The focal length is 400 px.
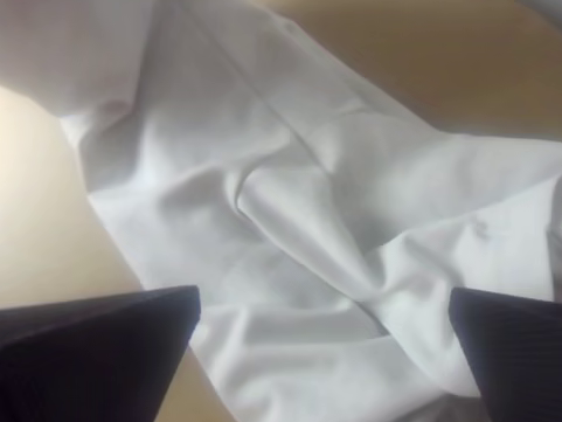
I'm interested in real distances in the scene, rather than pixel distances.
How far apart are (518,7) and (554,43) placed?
4.1 cm

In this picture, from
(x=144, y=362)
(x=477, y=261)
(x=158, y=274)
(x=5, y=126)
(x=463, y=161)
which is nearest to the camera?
(x=144, y=362)

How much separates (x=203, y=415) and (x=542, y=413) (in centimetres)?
20.5

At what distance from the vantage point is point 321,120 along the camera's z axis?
0.20 meters

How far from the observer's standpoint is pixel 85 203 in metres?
0.27

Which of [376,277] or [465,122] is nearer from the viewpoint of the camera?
[376,277]

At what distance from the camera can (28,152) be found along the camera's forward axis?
0.971 feet

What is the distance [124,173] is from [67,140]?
0.09m

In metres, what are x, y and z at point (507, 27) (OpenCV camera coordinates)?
(0.162, -0.134, 0.236)

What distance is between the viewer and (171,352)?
94 mm

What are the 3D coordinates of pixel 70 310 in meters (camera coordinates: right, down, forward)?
(-0.039, 0.018, 0.066)

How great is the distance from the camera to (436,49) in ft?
0.80

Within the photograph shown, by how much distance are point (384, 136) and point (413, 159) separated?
2.0cm

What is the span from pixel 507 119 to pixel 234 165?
0.17 m

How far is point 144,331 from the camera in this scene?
8.1 cm

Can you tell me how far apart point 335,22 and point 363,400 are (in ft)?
0.79

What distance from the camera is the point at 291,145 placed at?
19.8cm

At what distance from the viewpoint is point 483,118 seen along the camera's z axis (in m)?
0.23

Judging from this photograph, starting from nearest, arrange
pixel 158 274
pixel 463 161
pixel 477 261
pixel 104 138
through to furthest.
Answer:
pixel 477 261 → pixel 463 161 → pixel 158 274 → pixel 104 138

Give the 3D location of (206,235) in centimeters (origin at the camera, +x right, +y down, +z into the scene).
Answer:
(-3.6, 1.2, 19.3)

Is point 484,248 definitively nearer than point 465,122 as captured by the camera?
Yes

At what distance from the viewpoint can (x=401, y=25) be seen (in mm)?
253
